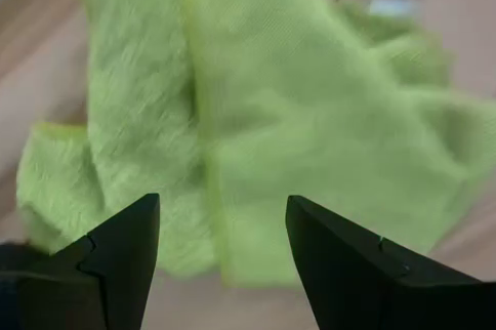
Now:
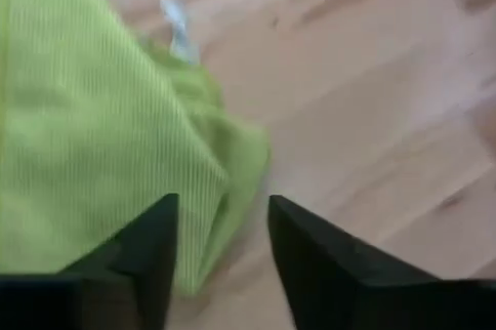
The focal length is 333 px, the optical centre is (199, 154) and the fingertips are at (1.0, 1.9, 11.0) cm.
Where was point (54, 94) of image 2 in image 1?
[261, 111]
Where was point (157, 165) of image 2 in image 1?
[377, 169]
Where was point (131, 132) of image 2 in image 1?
[346, 138]
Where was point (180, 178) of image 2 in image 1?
[404, 180]
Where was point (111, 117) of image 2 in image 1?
[323, 125]
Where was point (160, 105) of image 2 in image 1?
[376, 102]
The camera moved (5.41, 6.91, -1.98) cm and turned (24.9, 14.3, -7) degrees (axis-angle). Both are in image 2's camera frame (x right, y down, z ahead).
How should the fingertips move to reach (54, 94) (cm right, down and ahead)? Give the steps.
Same point in image 1: (261, 111)
Lens distortion: small
Corrected for the turn = (261, 111) rotated by (-24.9, -14.3, 7) degrees = (173, 262)
Shift in y = 262 - 94 = 168 px
Pixels from centre = 262 - 154 = 108 px
Depth = (focal length * move down - pixels from centre * move ahead) / shift = (333 * 6.91 - 108 * (-1.98)) / 168 = (2301.03 - (-213.84)) / 168 = 2514.87 / 168 = 15.0 cm
Right of the camera = (x - centre x) * depth / focal length = (54 - 199) * 15.0 / 333 = -6.5 cm
Down from the camera = (y - centre y) * depth / focal length = (94 - 154) * 15.0 / 333 = -2.7 cm
Offset = (right, down, depth) - fingertips = (-6.5, -2.7, 15.0) - (1.0, 1.9, 11.0) = (-7.5, -4.6, 4.0) cm
Between the fingers? no
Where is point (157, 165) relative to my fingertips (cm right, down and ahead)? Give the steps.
Same point in image 1: (377, 169)
Lens distortion: small
Corrected for the turn = (377, 169) rotated by (-24.9, -14.3, 7) degrees = (284, 336)
Shift in y = 336 - 165 = 171 px
Pixels from centre = 336 - 154 = 182 px
Depth = (focal length * move down - pixels from centre * move ahead) / shift = (333 * 6.91 - 182 * (-1.98)) / 171 = (2301.03 - (-360.36)) / 171 = 2661.39 / 171 = 15.6 cm
Right of the camera = (x - centre x) * depth / focal length = (157 - 199) * 15.6 / 333 = -2.0 cm
Down from the camera = (y - centre y) * depth / focal length = (165 - 154) * 15.6 / 333 = 0.5 cm
Offset = (right, down, depth) - fingertips = (-2.0, 0.5, 15.6) - (1.0, 1.9, 11.0) = (-3.0, -1.4, 4.6) cm
Between the fingers? no
